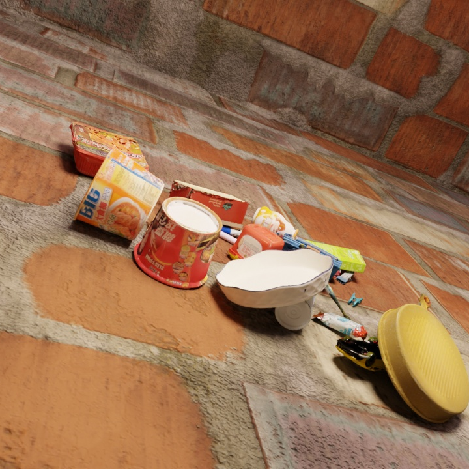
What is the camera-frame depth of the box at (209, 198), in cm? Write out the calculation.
Edges: (170, 191), (245, 215)
Actual size across the line of sight ≈ 17.3 cm
Size in the image = √((245 - 170)² + (215 - 191)²) = 79 px
Focal length ≈ 600 px
Depth = focal length × actual size / size in the image = 600 × 17.3 / 79 = 131.4 cm
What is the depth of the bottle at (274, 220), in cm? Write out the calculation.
Edges: (254, 212), (297, 232)
Actual size across the line of sight ≈ 11.1 cm
Size in the image = √((297 - 254)² + (232 - 212)²) = 47 px
Depth = focal length × actual size / size in the image = 600 × 11.1 / 47 = 141.7 cm
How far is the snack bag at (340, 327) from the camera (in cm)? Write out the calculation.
Edges: (314, 315), (367, 337)
Actual size across the line of sight ≈ 10.5 cm
Size in the image = √((367 - 314)² + (337 - 315)²) = 57 px
Depth = focal length × actual size / size in the image = 600 × 10.5 / 57 = 110.5 cm
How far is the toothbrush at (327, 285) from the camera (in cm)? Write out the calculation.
Edges: (311, 244), (347, 318)
Actual size across the line of sight ≈ 15.6 cm
Size in the image = √((347 - 311)² + (318 - 244)²) = 82 px
Depth = focal length × actual size / size in the image = 600 × 15.6 / 82 = 114.1 cm
